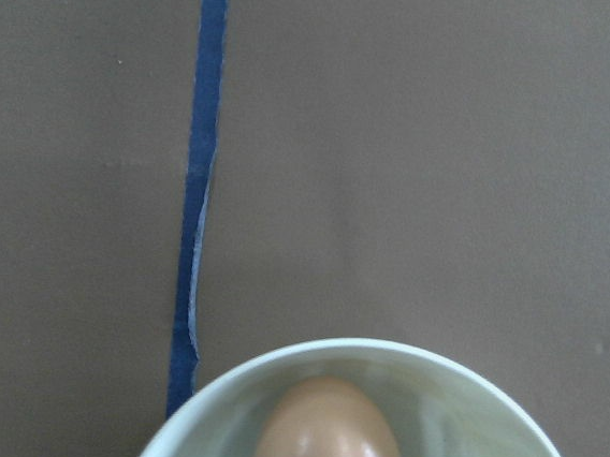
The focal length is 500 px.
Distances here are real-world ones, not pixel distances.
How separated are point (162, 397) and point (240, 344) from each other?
0.032 meters

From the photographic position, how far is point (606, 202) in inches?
6.98

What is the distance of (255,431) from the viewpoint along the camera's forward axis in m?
0.161

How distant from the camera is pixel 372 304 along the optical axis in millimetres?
175

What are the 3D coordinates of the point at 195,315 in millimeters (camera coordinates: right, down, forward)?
(-38, 31, 175)

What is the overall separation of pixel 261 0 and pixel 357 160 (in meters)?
0.070

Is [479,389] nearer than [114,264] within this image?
Yes

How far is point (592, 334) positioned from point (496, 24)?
11.7 centimetres

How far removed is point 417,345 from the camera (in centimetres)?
17.3

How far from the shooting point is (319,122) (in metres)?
0.182

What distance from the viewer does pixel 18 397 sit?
174 mm

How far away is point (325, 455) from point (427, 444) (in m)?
0.050

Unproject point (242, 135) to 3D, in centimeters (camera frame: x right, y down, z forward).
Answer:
(-2.3, -3.4, 18.2)

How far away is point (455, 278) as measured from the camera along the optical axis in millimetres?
175

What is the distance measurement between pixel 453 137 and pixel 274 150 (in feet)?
0.213

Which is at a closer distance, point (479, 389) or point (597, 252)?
point (479, 389)

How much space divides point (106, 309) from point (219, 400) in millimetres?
57

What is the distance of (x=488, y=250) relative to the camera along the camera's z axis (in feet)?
0.578

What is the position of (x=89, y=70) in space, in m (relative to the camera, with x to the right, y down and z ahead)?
(-0.080, -0.059, 0.186)

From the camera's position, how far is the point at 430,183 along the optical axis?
0.179 meters

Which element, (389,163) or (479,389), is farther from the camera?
(389,163)
